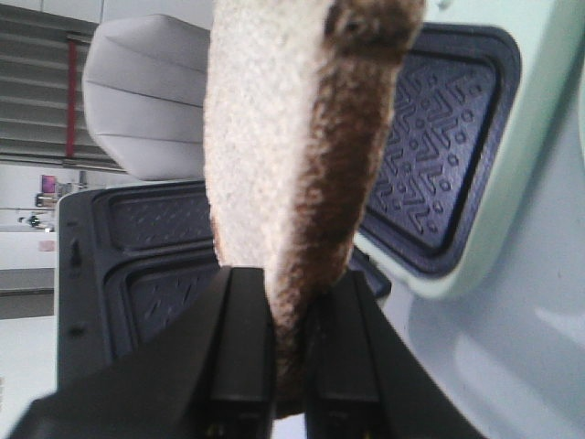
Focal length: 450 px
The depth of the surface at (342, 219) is 8.5 cm.
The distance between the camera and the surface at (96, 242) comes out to 32.9 cm.
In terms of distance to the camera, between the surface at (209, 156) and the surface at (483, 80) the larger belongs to the surface at (483, 80).
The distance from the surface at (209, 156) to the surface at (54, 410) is 12.8 cm.
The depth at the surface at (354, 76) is 7.1 cm.
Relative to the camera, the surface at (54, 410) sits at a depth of 6.1 cm.
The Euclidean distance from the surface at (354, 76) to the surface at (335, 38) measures 0.6 cm.
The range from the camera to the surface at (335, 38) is 6.9 cm.
